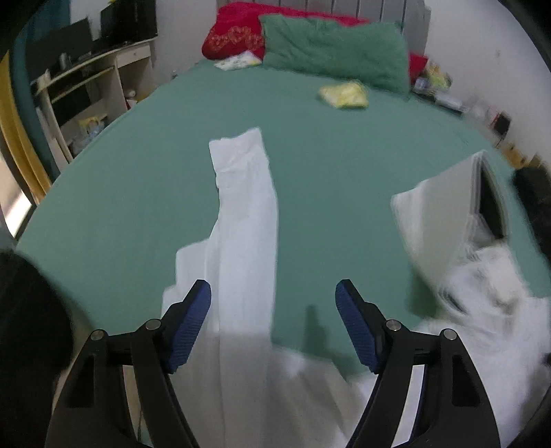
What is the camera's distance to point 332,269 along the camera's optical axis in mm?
176

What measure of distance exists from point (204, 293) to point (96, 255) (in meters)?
0.164

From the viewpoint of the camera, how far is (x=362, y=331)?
7.5 cm

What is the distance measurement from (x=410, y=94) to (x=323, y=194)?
3.131 ft

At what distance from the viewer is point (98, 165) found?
26.7 cm

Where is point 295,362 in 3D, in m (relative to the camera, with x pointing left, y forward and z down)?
(-0.016, 0.129, 0.098)

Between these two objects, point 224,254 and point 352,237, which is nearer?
point 224,254

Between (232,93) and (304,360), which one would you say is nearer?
(304,360)

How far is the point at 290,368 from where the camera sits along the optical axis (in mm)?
126

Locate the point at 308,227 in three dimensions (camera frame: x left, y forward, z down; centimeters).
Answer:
(-3.4, 20.3, 0.2)

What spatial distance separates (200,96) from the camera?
1.453 ft

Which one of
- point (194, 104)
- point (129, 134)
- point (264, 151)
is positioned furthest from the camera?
point (194, 104)

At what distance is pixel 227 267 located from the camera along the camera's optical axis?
0.520ft

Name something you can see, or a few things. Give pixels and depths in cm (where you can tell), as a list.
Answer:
- red pillow (234, 34)
- hood (444, 214): 15.0 cm
- green pillow (334, 52): 58.3 cm
- yellow packet (344, 95): 41.6 cm

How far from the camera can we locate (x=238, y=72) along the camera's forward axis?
24.84 inches

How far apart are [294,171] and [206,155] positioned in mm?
122

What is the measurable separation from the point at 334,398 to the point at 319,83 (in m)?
0.744

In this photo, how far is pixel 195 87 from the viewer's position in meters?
0.508
